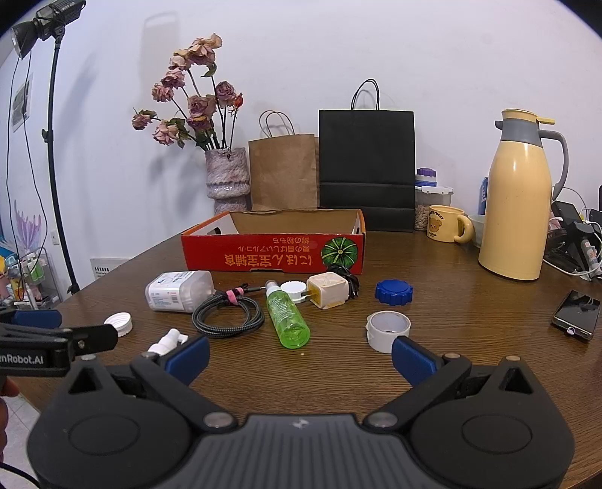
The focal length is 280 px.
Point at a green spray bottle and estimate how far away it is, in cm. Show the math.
Pixel: (287, 319)
Opposite edges: (271, 320), (296, 307)
Span in the image = sqrt((296 - 271)^2 + (320 - 307)^2) = 28 px
Actual span ≈ 3.0 cm
Distance = focal length * actual span / span in the image = 280 * 3.0 / 28 = 30.0 cm
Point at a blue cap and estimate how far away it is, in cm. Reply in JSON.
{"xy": [394, 292], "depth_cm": 36.0}
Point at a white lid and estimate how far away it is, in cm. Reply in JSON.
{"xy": [122, 319], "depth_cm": 31.1}
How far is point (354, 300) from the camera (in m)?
0.380
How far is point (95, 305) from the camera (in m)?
0.382
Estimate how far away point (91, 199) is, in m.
1.010
